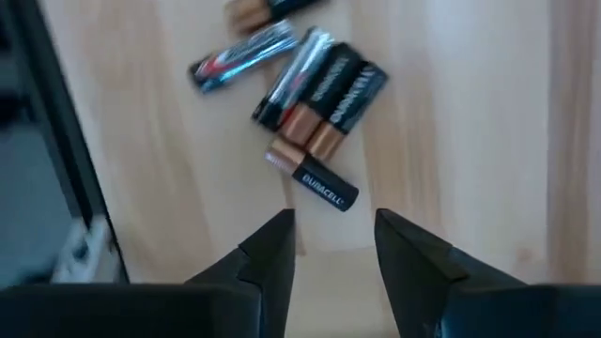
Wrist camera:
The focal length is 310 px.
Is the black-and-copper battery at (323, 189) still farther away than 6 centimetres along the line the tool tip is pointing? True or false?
False.
